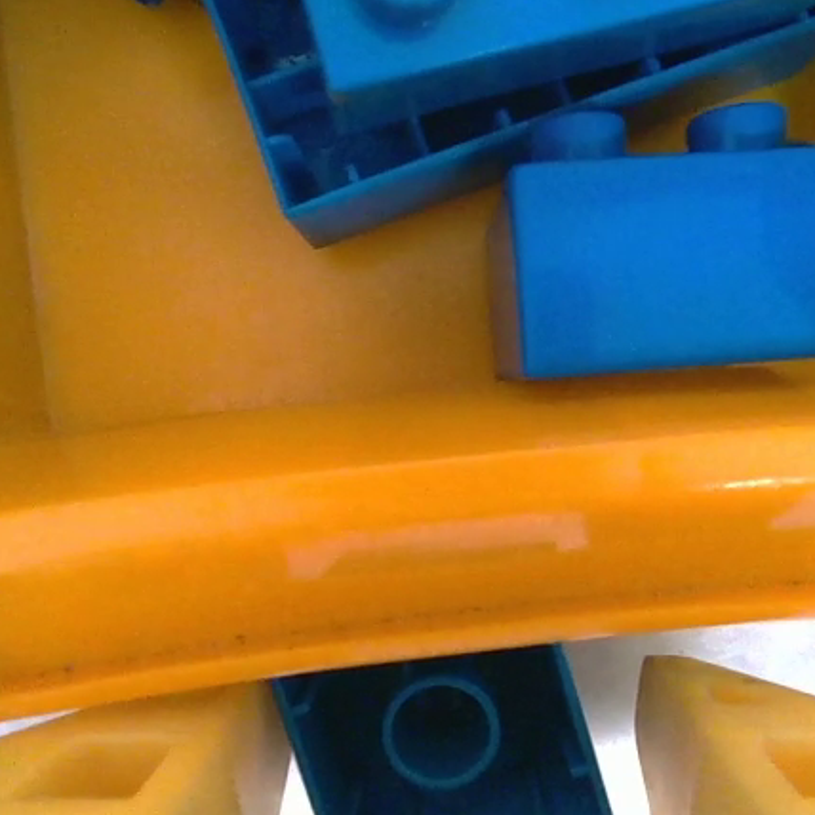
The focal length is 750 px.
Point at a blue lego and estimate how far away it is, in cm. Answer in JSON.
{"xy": [452, 762], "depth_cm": 8.6}
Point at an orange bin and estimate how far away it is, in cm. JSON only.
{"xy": [179, 448], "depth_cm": 7.0}
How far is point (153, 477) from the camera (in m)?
0.060
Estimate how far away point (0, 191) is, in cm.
8.9
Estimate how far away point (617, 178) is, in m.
0.065
